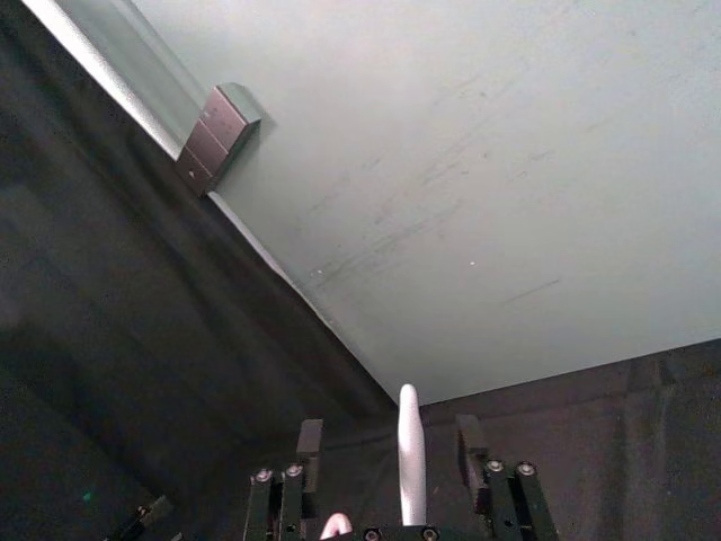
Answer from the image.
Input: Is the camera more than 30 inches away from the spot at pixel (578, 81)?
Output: no
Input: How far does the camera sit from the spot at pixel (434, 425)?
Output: about 20.4 inches
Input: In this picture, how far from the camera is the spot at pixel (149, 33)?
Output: about 31.7 inches
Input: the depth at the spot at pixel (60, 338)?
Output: about 32.1 inches
